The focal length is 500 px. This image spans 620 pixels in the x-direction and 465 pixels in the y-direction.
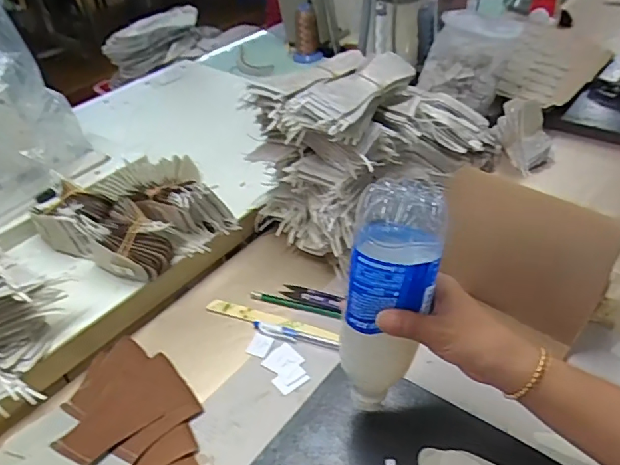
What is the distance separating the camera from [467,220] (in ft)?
1.83

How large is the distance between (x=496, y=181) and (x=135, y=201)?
0.45 meters

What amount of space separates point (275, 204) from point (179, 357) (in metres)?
0.24

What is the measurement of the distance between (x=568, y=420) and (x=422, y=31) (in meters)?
0.82

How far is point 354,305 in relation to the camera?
1.231 feet

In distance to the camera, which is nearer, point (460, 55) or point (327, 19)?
point (460, 55)

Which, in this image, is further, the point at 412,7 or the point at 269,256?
the point at 412,7

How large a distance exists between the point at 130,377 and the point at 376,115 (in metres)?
0.41

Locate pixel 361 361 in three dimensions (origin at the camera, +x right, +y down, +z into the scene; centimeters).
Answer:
(4.3, 10.8, 41.7)

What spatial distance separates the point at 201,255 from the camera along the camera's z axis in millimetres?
651

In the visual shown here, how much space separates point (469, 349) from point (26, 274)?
18.98 inches

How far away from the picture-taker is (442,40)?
833mm

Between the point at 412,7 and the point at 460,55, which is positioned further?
the point at 412,7

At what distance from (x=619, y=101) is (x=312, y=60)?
593 mm

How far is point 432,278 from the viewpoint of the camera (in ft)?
1.21

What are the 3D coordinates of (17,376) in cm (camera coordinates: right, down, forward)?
(-30.2, 15.0, 51.9)

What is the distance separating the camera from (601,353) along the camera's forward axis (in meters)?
0.52

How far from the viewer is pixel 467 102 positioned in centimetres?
81.2

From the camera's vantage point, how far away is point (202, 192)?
0.64 meters

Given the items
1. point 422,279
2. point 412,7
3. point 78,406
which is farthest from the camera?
point 412,7

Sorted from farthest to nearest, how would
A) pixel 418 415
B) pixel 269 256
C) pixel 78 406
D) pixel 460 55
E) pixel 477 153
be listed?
pixel 460 55 > pixel 477 153 > pixel 269 256 > pixel 78 406 > pixel 418 415

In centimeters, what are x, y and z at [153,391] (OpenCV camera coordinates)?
(-16.6, 16.9, 53.2)

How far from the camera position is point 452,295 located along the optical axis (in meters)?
0.40
